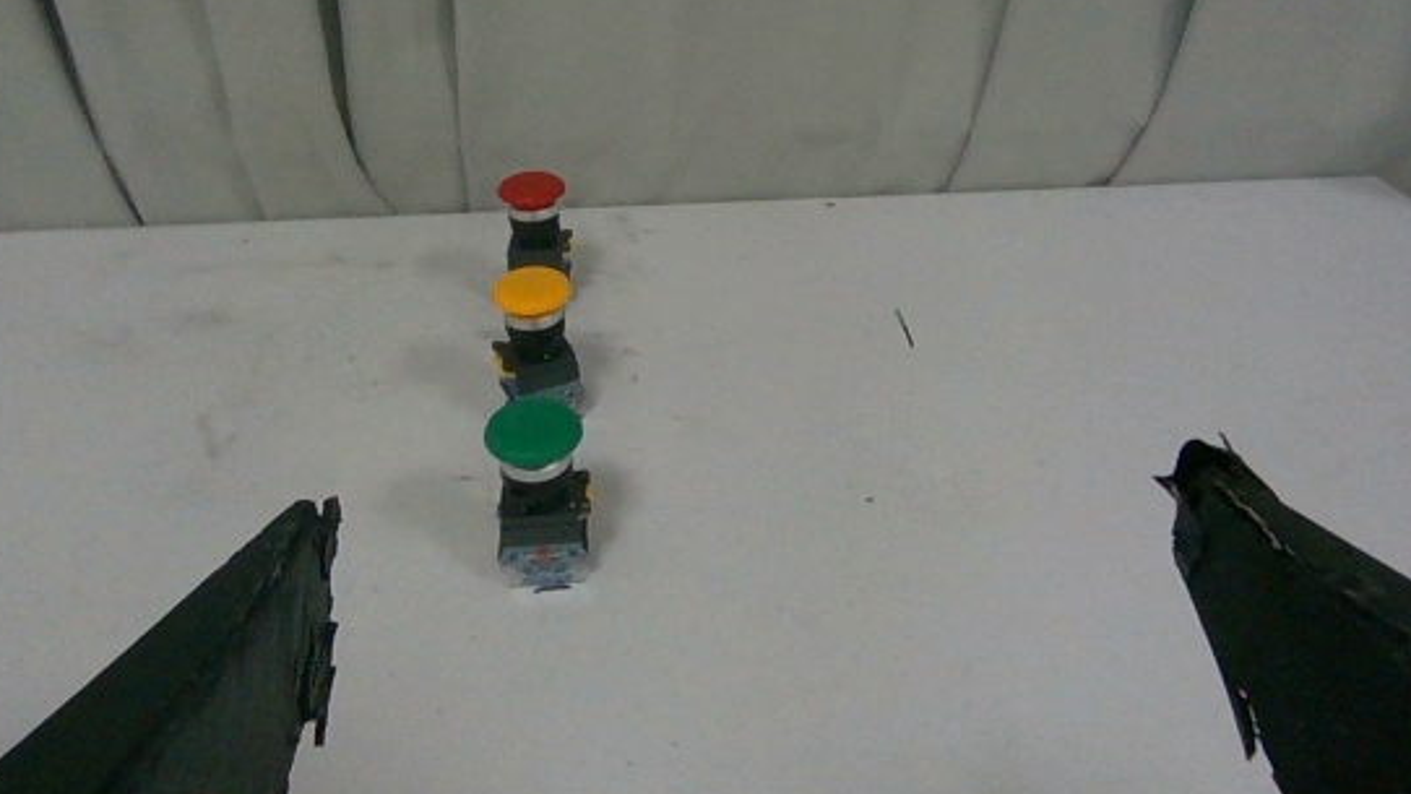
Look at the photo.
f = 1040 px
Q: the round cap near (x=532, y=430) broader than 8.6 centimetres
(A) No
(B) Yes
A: A
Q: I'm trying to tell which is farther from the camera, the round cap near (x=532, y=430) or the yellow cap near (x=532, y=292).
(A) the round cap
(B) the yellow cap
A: B
